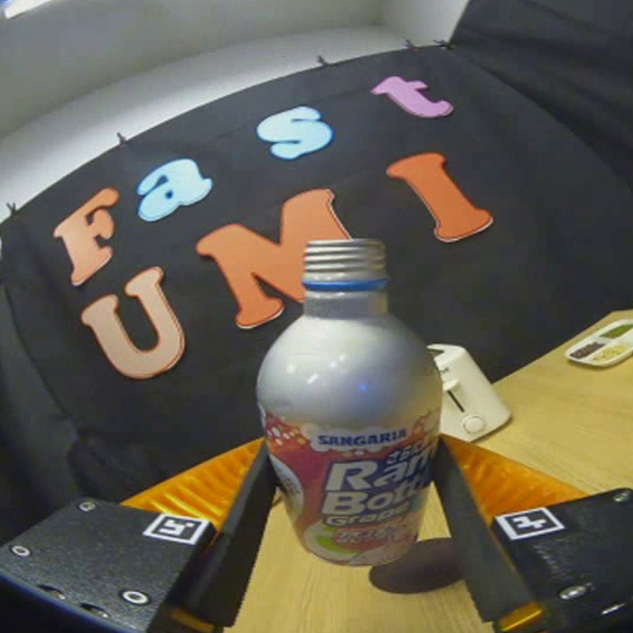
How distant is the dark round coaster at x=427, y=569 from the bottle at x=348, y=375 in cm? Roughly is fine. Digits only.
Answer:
26
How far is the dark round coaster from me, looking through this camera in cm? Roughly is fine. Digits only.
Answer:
23
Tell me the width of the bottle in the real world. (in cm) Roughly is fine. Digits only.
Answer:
6
